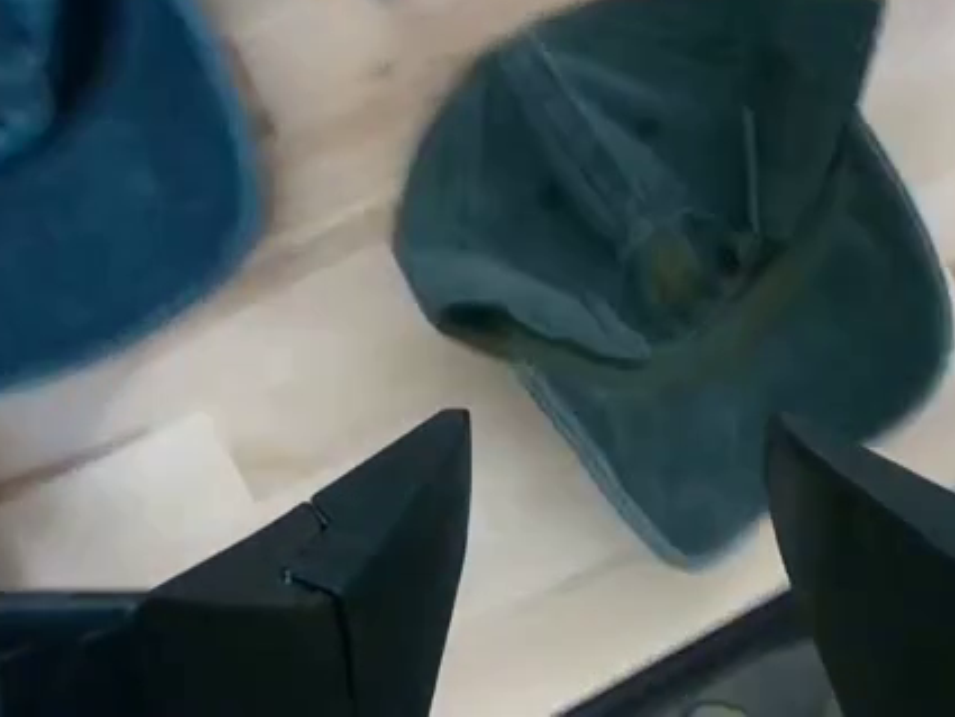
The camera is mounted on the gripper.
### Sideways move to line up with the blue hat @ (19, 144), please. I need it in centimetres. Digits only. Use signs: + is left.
+20.6

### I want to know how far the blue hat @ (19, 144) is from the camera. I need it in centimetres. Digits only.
26.5

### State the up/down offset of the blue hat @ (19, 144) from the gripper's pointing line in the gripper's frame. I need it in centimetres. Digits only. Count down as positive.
-2.5

